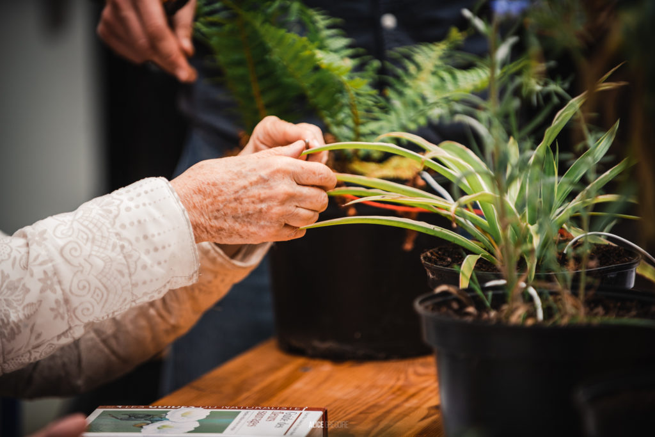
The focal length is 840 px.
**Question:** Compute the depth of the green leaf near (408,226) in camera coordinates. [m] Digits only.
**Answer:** 0.574

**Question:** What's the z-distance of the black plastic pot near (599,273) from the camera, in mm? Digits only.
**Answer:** 528

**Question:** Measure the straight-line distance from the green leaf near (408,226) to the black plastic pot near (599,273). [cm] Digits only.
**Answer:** 12.8

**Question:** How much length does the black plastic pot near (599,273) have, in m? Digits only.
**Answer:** 0.132

